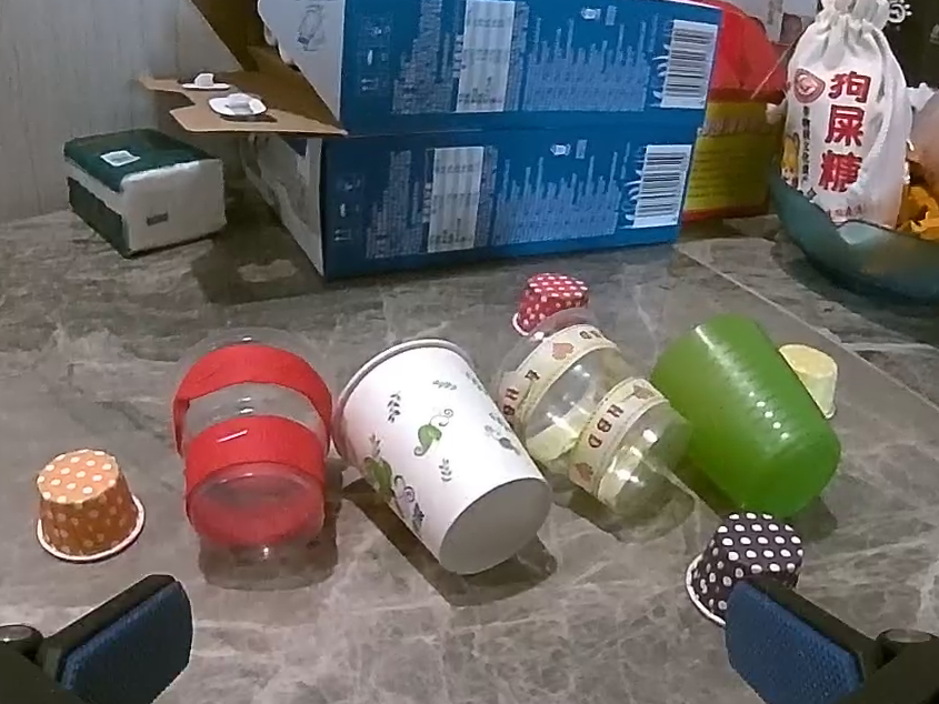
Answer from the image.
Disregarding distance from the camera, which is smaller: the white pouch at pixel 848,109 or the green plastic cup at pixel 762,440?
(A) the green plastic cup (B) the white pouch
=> (A) the green plastic cup
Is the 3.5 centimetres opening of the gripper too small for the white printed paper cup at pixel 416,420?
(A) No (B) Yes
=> (B) Yes
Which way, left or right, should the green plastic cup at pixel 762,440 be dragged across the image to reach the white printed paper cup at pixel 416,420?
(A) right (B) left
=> (B) left
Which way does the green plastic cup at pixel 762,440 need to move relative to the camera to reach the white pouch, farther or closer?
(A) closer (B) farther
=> (B) farther
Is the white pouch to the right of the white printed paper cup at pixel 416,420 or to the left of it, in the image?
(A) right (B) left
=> (A) right
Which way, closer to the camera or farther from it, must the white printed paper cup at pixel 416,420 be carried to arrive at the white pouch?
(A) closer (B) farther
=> (B) farther
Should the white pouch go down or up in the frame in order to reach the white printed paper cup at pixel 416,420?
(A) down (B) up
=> (A) down
